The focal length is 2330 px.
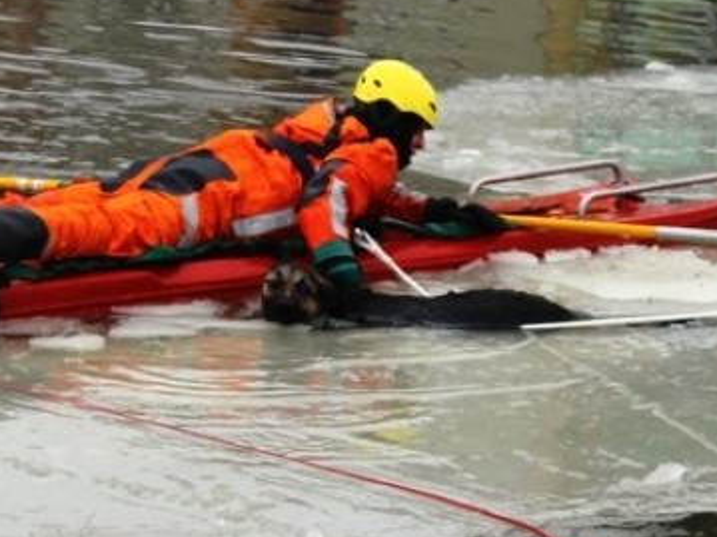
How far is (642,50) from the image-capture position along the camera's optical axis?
10.6 metres

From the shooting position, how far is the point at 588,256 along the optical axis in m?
7.53

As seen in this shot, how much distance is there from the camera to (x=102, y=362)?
616 cm

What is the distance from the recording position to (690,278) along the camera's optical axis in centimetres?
729

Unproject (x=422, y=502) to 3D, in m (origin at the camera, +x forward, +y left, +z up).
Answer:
(5.13, -0.14, -0.51)

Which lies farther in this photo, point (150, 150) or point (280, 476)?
point (150, 150)

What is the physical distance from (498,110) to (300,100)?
2.60 feet

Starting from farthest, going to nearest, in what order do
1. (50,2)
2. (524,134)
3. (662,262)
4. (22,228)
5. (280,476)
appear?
(50,2)
(524,134)
(662,262)
(22,228)
(280,476)

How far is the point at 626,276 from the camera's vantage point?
734 cm

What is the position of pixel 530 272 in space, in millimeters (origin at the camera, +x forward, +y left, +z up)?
(7342, -542, -13)

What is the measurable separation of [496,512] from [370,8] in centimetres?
645

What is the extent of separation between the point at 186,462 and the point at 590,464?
0.94 m

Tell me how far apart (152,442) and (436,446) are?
2.20ft

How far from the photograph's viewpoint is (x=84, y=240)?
255 inches

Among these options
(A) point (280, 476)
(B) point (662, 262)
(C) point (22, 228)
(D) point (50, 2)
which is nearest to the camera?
(A) point (280, 476)

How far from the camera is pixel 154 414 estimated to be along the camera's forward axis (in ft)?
18.7

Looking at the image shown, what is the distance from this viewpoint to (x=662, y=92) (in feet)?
31.9

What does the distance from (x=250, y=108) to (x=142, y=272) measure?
8.57 feet

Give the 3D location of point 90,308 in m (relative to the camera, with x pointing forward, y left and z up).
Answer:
(6.50, 0.74, -0.11)

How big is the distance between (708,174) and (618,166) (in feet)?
1.01

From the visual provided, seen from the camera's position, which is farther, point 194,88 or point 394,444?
point 194,88

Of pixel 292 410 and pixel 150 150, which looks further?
pixel 150 150

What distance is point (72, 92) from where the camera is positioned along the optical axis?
30.3 ft
